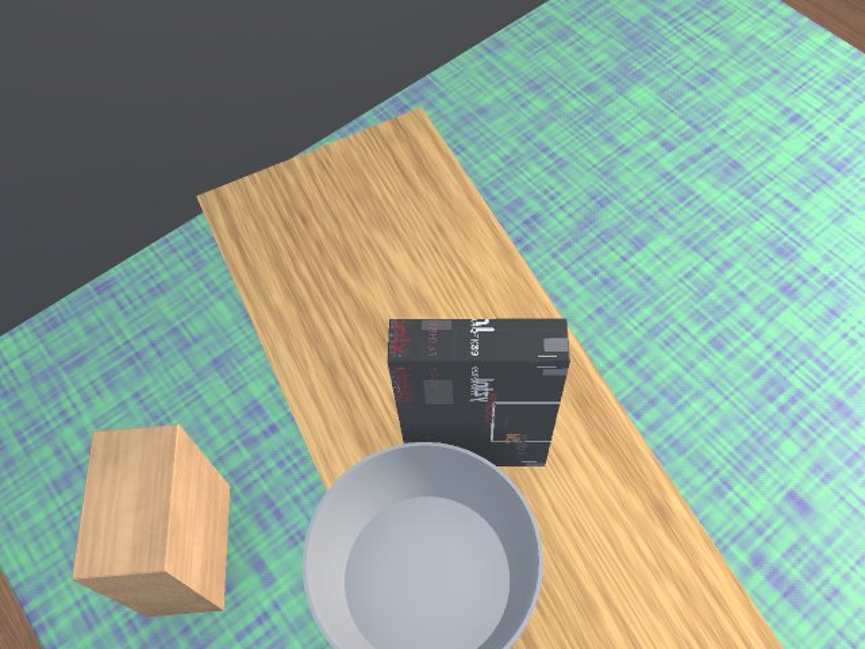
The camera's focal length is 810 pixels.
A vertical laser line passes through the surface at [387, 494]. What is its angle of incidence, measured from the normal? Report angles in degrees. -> around 62 degrees
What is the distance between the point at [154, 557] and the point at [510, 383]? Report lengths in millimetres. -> around 227 mm
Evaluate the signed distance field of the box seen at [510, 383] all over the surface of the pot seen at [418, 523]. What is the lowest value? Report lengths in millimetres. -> around 6 mm
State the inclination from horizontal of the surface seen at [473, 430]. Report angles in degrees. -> around 90 degrees
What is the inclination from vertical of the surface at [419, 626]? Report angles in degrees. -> around 90 degrees
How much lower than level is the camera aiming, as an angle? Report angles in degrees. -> around 61 degrees
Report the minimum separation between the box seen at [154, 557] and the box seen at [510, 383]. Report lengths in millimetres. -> around 135 mm
